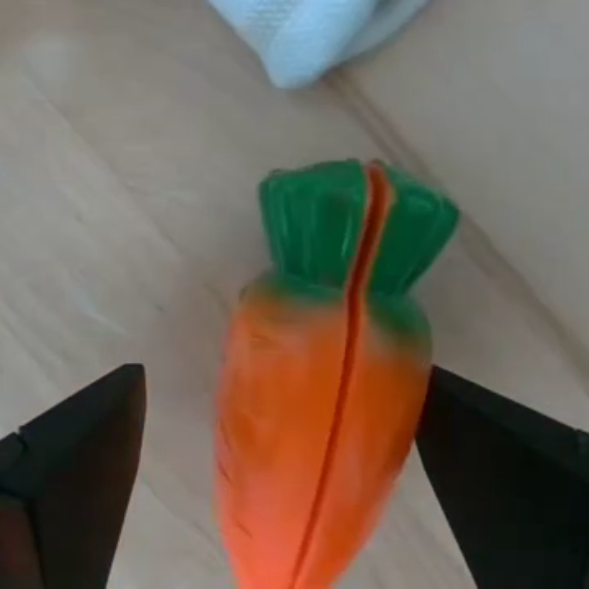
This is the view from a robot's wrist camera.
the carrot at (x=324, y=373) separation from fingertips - 3 cm
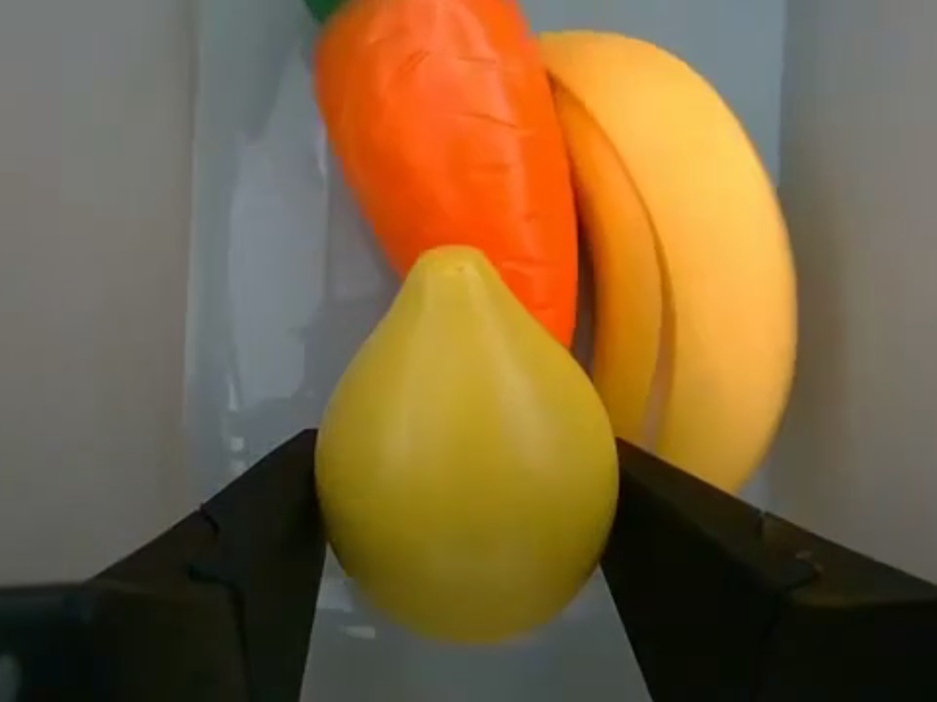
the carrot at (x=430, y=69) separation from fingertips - 6 cm
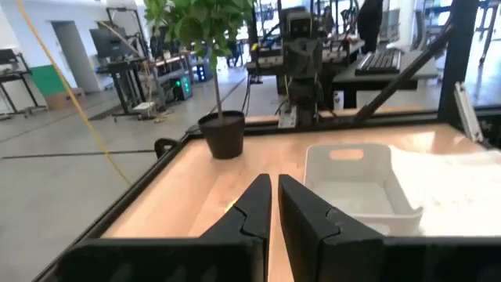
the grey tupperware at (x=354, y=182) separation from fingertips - 40 cm
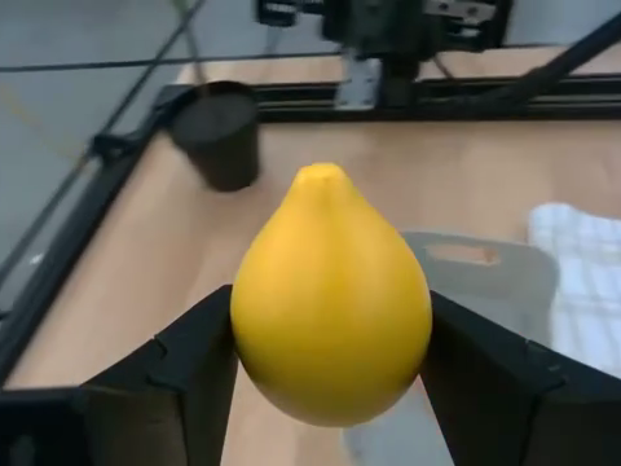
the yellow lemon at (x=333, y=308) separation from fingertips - 4 cm
